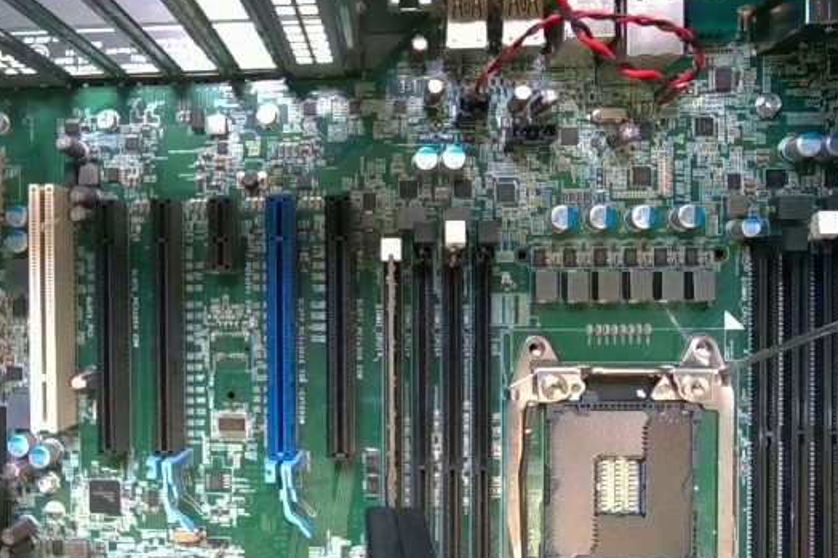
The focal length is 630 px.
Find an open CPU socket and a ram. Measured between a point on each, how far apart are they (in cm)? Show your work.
Open CPU socket: pixel (619, 485), depth ≈ 21.6 cm
Ram: pixel (391, 381), depth ≈ 21.7 cm
Difference in the image plane ≈ 8.7 cm
Depth difference = 21.7 - 21.6 = 0.1 cm
Straight-line distance = √(difference in the image plane² + depth difference²) = √(8.7² + 0.1²) = 8.7 cm
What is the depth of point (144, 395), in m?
0.23
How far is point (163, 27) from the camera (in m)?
0.19
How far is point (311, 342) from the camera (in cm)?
22.4
